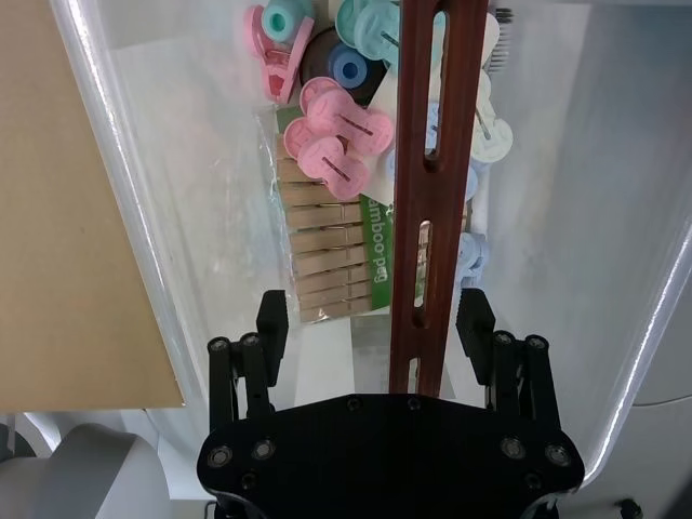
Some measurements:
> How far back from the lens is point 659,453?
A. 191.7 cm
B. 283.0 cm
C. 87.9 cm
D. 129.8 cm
D. 129.8 cm
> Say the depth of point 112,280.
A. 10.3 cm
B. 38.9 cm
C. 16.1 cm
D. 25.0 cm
B. 38.9 cm
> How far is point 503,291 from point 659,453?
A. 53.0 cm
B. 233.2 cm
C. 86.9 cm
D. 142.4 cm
D. 142.4 cm
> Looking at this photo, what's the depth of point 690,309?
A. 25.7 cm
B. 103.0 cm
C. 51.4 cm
B. 103.0 cm
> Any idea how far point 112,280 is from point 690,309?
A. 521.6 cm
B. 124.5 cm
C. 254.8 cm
B. 124.5 cm
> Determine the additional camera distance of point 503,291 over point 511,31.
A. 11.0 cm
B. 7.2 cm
B. 7.2 cm
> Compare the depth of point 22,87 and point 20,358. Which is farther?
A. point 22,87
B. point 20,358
B. point 20,358
